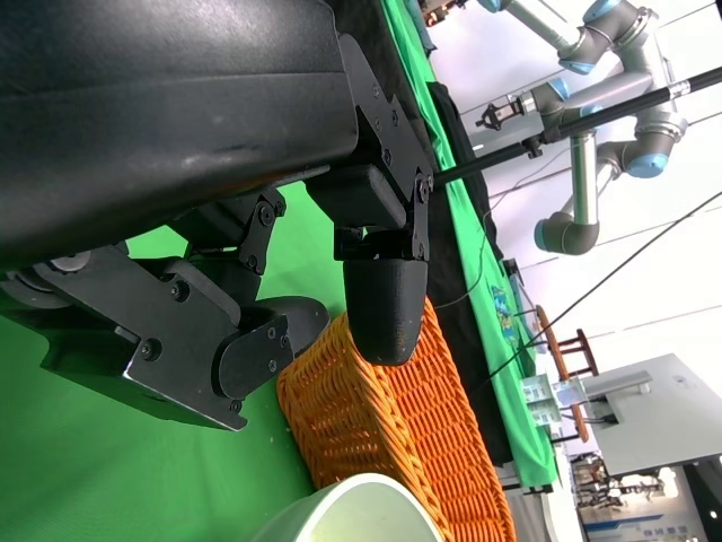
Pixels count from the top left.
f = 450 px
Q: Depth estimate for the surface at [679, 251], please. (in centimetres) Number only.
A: 179
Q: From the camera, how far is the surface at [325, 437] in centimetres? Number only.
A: 28
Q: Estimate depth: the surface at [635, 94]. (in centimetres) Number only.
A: 148
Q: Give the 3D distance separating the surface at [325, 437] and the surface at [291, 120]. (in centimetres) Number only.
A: 25
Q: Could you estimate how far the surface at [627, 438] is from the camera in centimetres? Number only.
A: 122
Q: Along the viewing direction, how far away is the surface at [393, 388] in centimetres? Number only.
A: 42
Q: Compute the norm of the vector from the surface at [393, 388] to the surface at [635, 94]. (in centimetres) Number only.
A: 155
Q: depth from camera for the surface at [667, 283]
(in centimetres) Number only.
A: 181
